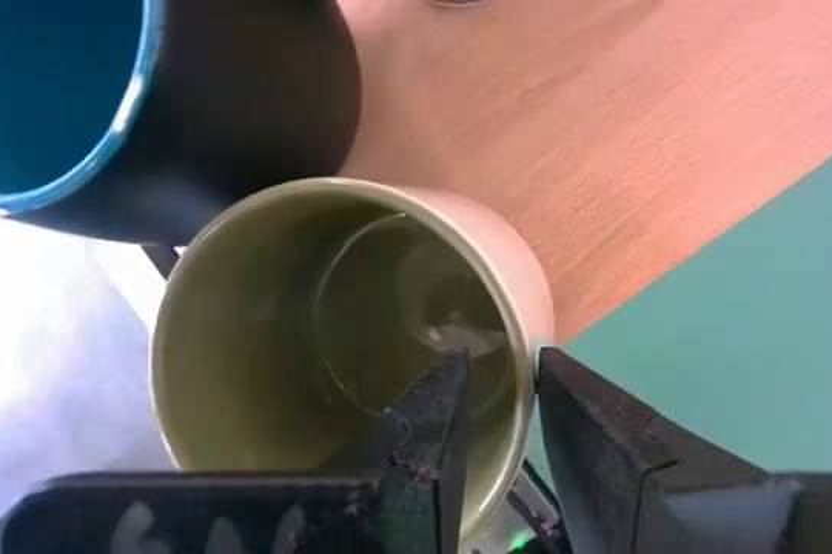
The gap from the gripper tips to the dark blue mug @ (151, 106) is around 9.4 cm.
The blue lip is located 11.0 cm from the end effector's fingertips.
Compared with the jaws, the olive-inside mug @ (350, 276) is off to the left.
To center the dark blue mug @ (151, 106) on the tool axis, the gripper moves 7.5 cm left and 5.4 cm up.
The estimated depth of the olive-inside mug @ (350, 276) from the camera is 17.4 cm.
